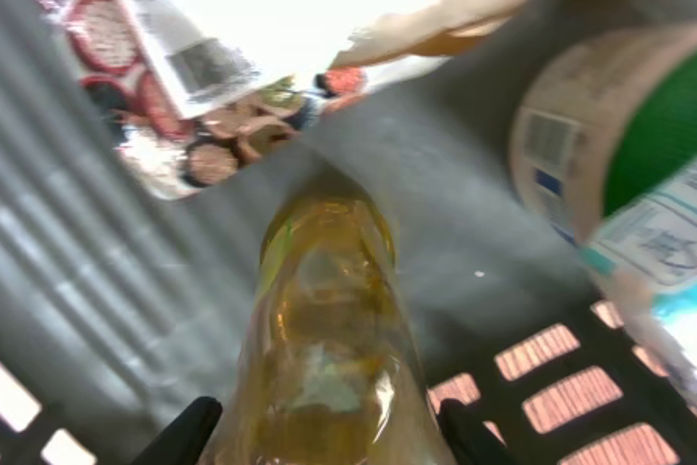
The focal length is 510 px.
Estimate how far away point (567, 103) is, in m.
0.13
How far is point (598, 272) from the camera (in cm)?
8.3
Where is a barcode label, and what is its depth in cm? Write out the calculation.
Pixel: (551, 131)
Endpoints: (538, 166), (555, 116)
Size in pixels = √((555 − 538)² + (166 − 116)²) = 53 px
Physical size ≈ 1.4 cm
Distance = focal length × physical size / size in pixels = 510 × 1.4 / 53 = 13.5 cm
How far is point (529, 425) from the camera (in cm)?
14.9
